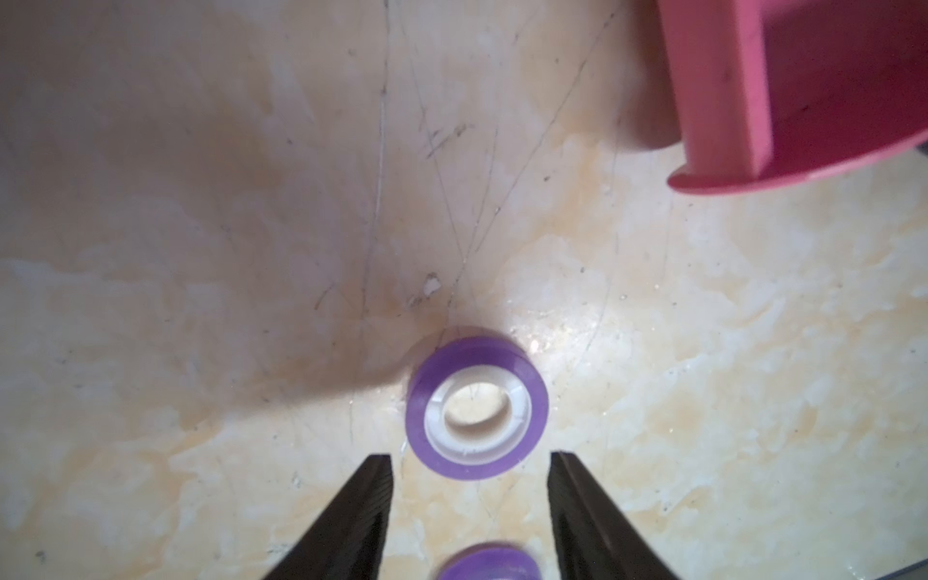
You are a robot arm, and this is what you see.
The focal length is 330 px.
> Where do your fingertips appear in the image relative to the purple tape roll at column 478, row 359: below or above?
below
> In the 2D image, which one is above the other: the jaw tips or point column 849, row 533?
the jaw tips
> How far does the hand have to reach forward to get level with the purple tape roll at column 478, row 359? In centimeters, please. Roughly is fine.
3 centimeters
